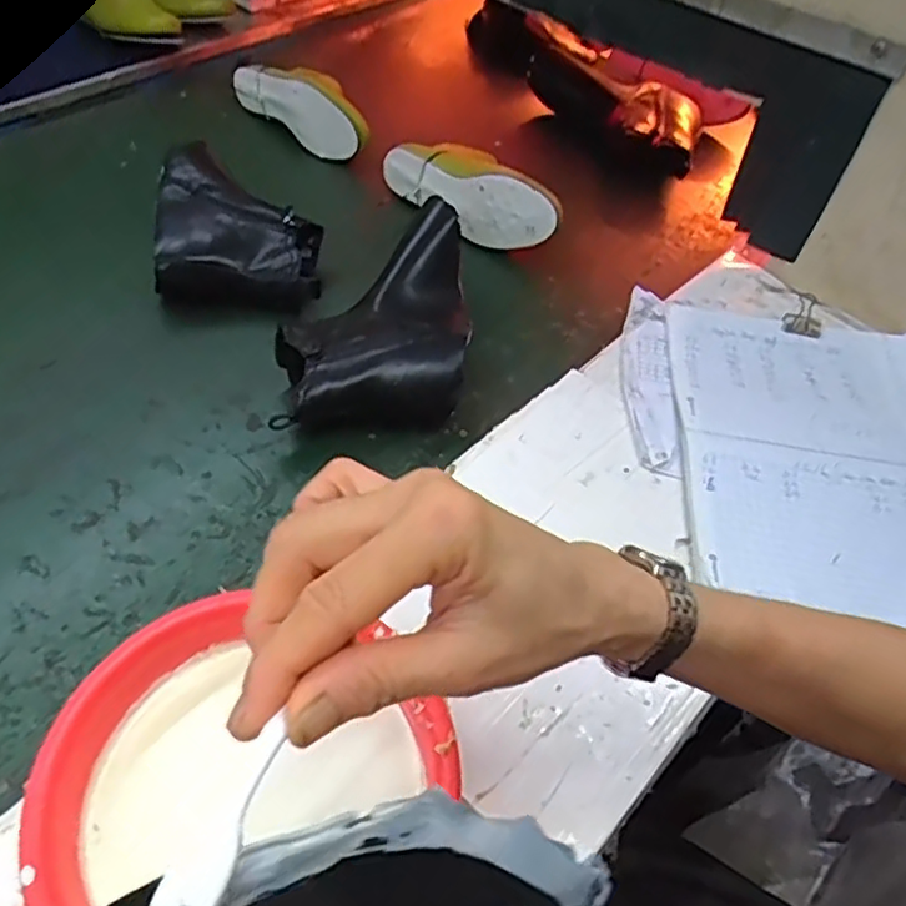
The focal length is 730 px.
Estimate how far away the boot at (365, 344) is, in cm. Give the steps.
Opposite edges: (431, 197), (431, 425)
Actual span ≈ 20.0 cm
Span in pixels = 425 − 197 = 228 px
Distance = focal length × actual span ÷ span in pixels = 730 × 20.0 ÷ 228 = 64.0 cm
